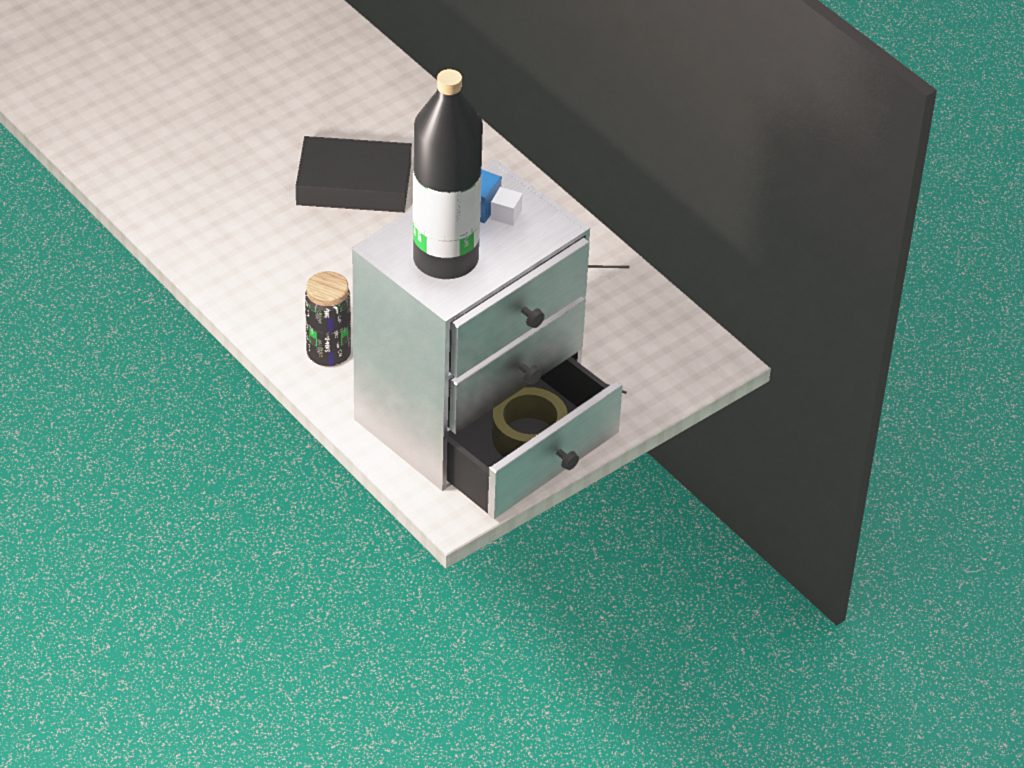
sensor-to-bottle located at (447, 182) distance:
12.7 feet
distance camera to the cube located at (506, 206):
13.3 feet
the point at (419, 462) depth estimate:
13.7 feet
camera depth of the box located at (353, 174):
14.9 feet
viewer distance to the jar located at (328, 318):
13.9 feet
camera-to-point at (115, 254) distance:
18.2 feet
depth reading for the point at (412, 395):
13.4 feet
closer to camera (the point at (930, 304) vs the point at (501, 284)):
The point at (501, 284)
